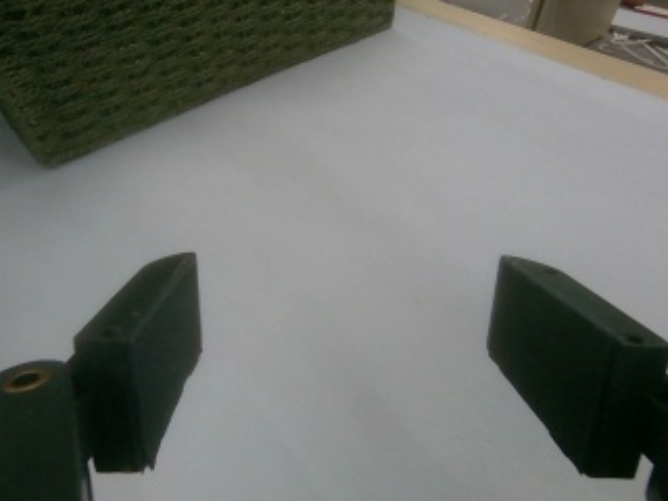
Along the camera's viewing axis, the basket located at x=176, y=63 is 34.8 centimetres out.
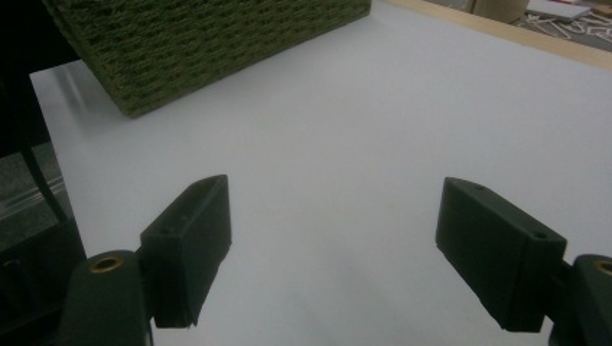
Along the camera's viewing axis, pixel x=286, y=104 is 33.3 centimetres out.
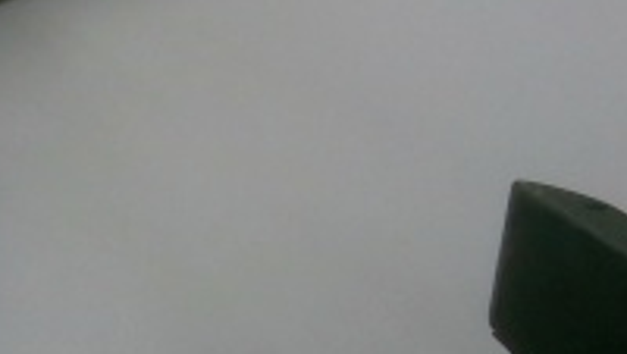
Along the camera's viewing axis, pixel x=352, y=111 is 30.1 centimetres out.
